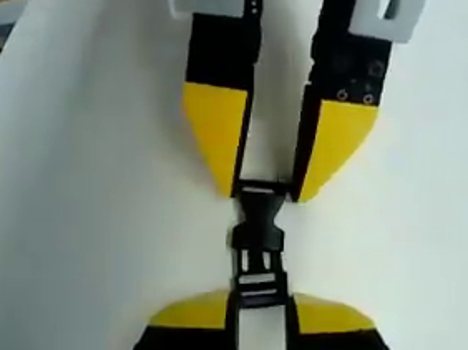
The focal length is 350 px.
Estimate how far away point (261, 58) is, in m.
0.169
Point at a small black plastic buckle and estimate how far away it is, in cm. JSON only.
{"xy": [259, 286], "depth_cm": 12.7}
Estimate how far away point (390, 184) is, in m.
0.149
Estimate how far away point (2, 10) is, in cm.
35.0
